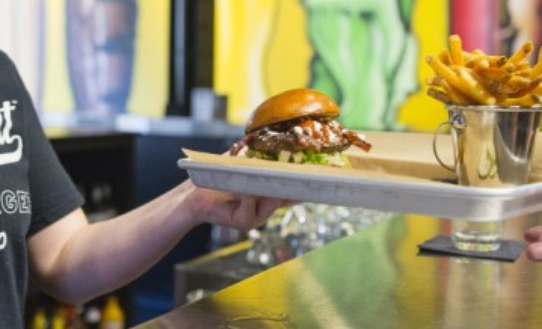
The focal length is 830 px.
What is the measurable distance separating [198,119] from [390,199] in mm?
4101

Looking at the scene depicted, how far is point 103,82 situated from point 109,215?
3162mm

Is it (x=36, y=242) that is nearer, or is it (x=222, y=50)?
(x=36, y=242)

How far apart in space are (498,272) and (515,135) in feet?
0.97

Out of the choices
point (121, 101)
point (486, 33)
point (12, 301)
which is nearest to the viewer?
point (12, 301)

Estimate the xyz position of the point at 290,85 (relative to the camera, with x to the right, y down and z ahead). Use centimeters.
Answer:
(15, -61, 632)

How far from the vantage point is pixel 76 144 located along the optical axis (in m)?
3.40

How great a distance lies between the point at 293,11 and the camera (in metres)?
6.18

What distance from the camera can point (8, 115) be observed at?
4.62 ft

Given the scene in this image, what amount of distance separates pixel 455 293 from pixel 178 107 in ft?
14.9

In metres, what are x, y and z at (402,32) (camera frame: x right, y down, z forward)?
(0.93, -0.93, 5.85)

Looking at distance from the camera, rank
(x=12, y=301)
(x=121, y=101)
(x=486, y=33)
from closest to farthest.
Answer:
(x=12, y=301), (x=486, y=33), (x=121, y=101)

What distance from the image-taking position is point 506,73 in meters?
1.16

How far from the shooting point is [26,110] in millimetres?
1468

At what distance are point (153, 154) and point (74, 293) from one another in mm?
3562

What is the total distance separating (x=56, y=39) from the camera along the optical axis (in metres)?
6.74

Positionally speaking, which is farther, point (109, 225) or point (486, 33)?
point (486, 33)

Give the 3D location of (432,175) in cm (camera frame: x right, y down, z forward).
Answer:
(25, 2, 128)

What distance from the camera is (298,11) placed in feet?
20.2

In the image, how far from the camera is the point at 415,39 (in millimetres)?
5829

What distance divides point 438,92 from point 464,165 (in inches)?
5.0

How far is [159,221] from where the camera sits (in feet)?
4.53

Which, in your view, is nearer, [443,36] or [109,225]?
[109,225]
